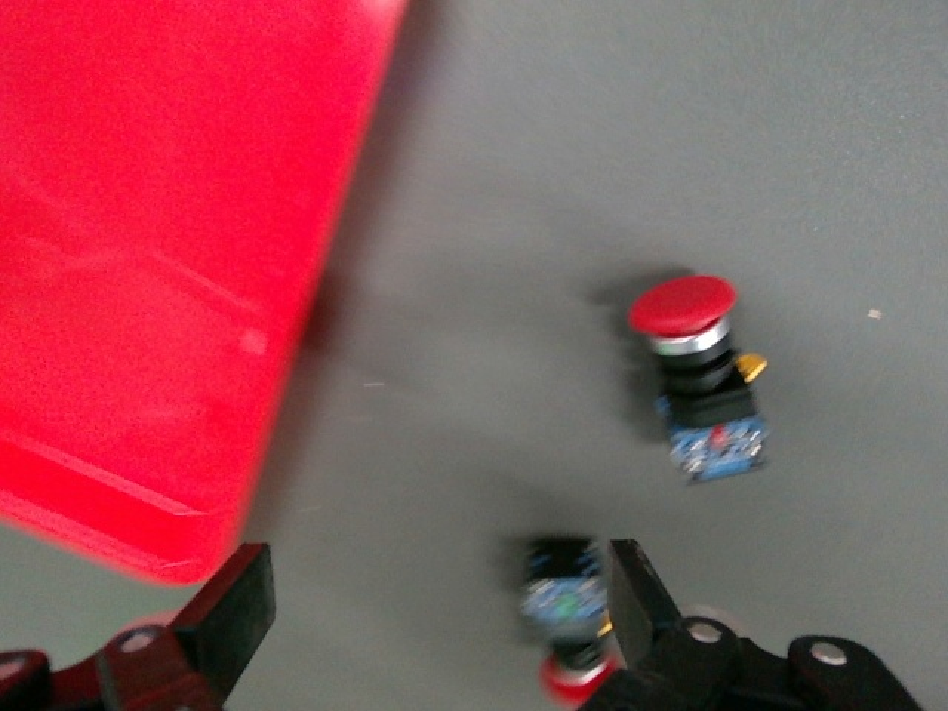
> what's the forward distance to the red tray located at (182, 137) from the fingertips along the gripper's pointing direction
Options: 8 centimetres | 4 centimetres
8 centimetres
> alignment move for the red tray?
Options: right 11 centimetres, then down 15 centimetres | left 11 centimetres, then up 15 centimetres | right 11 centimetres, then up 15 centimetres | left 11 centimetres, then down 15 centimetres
left 11 centimetres, then up 15 centimetres
